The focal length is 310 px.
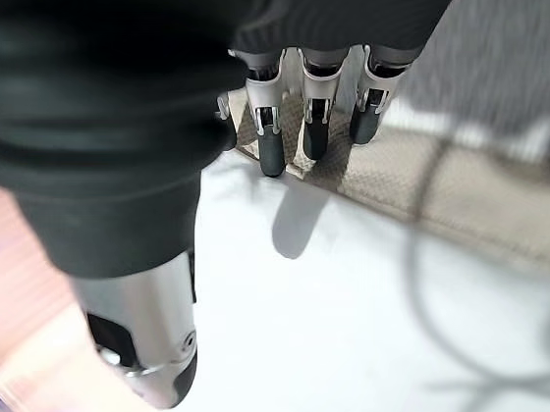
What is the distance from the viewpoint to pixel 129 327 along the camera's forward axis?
61mm

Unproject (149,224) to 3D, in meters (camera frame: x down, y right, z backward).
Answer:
(0.004, -0.025, -0.061)

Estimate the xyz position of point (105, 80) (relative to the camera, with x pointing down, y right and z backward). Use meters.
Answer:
(-0.020, -0.027, -0.051)

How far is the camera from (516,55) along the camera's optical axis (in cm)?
12.5

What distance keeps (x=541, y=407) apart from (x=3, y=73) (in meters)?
0.212

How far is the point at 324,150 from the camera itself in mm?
179

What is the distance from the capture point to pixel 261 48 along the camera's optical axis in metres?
0.078

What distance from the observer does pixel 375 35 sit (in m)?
0.075

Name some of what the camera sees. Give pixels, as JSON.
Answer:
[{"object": "white cloth", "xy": [318, 322]}, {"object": "beige strip", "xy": [445, 185]}]

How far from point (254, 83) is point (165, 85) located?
96 millimetres

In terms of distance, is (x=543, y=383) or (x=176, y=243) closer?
(x=176, y=243)

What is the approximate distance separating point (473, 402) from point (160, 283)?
0.536 feet

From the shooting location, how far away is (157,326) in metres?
0.064

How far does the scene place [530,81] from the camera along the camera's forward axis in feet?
0.414

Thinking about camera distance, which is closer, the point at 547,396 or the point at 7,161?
the point at 7,161

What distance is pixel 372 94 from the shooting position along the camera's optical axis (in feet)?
0.479

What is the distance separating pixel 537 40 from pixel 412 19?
0.266 ft

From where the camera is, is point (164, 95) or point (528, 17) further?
point (528, 17)
